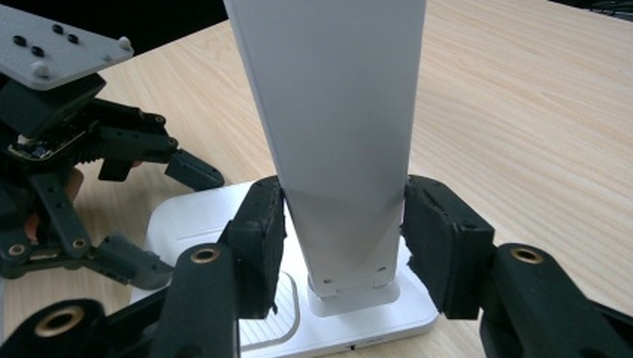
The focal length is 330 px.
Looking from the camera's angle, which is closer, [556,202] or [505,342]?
[505,342]

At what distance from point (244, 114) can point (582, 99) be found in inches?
11.73

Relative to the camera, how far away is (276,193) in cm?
8.9

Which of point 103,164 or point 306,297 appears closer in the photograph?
point 306,297

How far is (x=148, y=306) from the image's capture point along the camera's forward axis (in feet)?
0.204

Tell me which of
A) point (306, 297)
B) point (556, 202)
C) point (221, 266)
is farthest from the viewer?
point (556, 202)

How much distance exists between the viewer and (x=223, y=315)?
0.169 ft

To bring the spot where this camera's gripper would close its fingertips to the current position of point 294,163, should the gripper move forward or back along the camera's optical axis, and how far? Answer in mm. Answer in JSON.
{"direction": "back", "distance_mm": 28}

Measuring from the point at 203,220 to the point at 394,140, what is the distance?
0.563 ft

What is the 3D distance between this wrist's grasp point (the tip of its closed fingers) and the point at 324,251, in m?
0.021

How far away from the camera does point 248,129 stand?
0.976 feet

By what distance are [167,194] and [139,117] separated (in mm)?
63

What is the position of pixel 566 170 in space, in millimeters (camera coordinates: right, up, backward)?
(177, 5, -227)

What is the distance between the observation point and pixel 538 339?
0.049m

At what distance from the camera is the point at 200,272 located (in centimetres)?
6.2

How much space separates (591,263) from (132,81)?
0.453 m

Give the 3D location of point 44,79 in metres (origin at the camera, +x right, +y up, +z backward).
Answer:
(-0.129, 0.047, -0.153)

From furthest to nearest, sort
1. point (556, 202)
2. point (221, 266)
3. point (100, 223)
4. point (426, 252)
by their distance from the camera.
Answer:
point (100, 223) > point (556, 202) > point (426, 252) > point (221, 266)

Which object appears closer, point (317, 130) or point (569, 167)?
point (317, 130)

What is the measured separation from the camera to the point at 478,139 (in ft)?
0.841

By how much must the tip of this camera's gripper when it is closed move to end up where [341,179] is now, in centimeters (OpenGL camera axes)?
(-0.2, 0.6, 2.3)

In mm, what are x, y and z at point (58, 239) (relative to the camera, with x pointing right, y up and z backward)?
(-128, -30, -161)

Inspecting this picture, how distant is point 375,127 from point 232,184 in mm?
194

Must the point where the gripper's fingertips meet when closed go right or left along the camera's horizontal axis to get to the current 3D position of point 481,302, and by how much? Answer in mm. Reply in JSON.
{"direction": "right", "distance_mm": 29}

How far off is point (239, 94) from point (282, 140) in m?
0.276

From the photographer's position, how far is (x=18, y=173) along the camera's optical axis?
6.68 inches

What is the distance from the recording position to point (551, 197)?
215 mm
